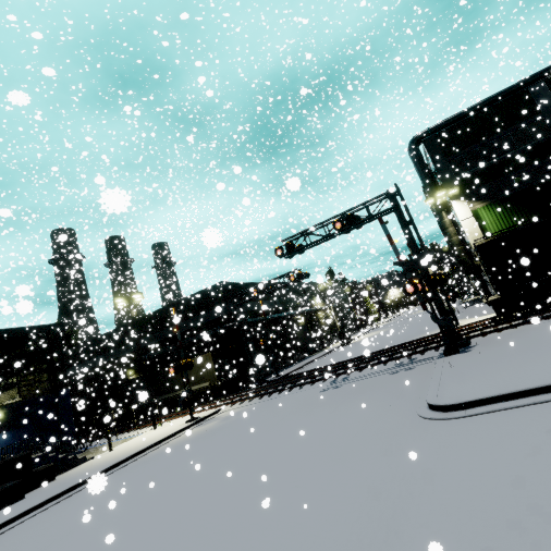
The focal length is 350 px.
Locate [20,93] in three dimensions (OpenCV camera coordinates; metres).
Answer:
(-2.42, -1.74, 3.20)

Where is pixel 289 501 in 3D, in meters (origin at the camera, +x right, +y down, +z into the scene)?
(0.30, 4.92, 8.11)

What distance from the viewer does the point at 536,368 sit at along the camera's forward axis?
1047 centimetres

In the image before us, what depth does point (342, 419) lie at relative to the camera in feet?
43.2

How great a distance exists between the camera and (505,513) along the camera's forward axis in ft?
17.4

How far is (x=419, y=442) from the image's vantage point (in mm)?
8810

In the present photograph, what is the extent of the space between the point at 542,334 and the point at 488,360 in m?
3.40

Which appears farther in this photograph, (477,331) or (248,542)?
(477,331)

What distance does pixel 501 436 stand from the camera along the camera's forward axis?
25.3 feet

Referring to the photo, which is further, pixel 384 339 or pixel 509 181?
pixel 384 339

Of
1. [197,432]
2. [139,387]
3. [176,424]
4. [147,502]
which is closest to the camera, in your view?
[147,502]

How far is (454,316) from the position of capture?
1771cm

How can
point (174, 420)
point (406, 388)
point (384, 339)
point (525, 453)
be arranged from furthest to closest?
point (384, 339)
point (174, 420)
point (406, 388)
point (525, 453)

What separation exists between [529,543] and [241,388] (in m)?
32.9

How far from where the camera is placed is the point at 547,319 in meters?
17.4

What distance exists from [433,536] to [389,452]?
3556 millimetres

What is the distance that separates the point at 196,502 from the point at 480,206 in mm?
26921

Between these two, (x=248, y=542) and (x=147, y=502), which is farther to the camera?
(x=147, y=502)

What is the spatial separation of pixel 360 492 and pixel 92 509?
9.05 m

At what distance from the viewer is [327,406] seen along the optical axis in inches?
635

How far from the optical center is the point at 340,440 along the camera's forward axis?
36.0 ft

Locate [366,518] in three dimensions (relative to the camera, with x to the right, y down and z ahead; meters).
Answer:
(1.58, 4.19, 6.42)

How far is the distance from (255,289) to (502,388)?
86.9 feet
